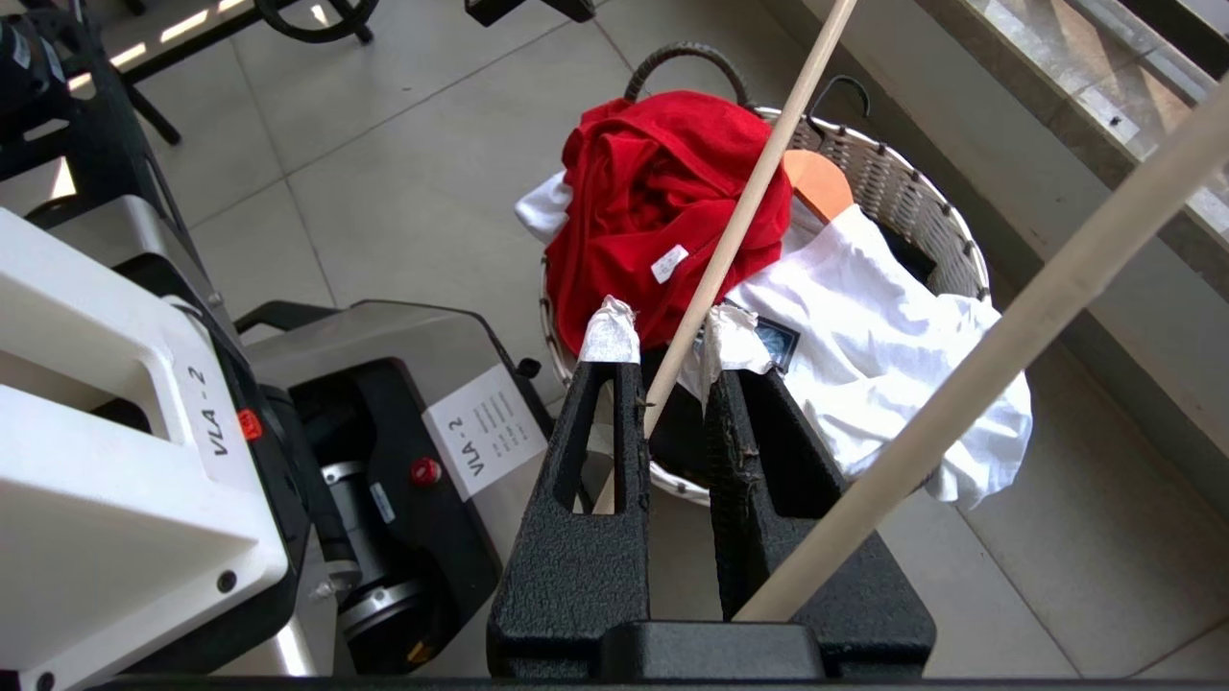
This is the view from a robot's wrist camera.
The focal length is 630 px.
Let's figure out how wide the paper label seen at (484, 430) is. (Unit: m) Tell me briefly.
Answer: Around 0.096 m, I'd say.
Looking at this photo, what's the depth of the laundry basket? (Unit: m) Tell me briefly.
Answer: Close to 0.544 m.
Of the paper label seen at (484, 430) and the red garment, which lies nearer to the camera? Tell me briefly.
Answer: The red garment is in front.
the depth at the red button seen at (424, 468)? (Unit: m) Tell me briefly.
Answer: That's 0.598 m.
